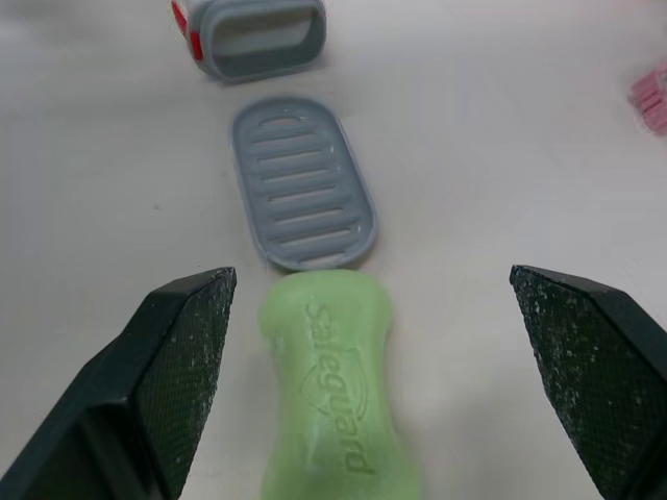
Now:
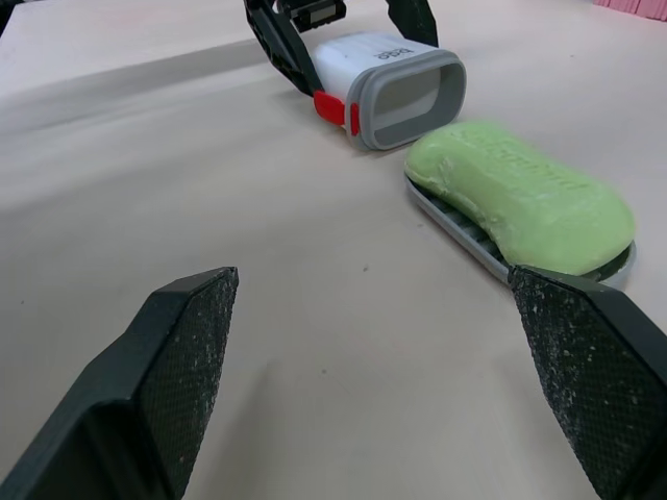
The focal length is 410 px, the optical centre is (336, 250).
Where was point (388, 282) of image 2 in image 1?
[190, 221]
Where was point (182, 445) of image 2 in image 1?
on the gripper
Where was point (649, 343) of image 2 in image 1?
on the gripper
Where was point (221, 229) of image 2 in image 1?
[73, 128]
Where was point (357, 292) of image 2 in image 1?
[160, 224]
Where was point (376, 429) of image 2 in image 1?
hidden
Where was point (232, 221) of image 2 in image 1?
[87, 121]
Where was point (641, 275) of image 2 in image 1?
[387, 267]
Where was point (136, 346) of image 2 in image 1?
on the gripper
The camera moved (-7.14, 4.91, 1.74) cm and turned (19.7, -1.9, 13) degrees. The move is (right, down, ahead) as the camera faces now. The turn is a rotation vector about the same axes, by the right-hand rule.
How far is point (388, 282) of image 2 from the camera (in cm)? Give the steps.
In image 1: (190, 221)
Lens distortion: small
With the camera's turn undone = (190, 221) rotated by (-19.7, 1.9, -13) degrees = (212, 397)
Disparity in x = 212 - 388 = -176 px
Pixels from centre = 212 - 336 = -124 px
Depth = (focal length · move right - pixels from centre · move ahead) / disparity = (410 · (-7.14) - (-124) · 1.74) / (-176) = (-2927.4 - (-215.76)) / (-176) = -2711.64 / (-176) = 15.4 cm
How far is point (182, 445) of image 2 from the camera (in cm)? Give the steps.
In image 1: it moves with the camera, so can't triangulate
Estimated depth ≈ 6.8 cm
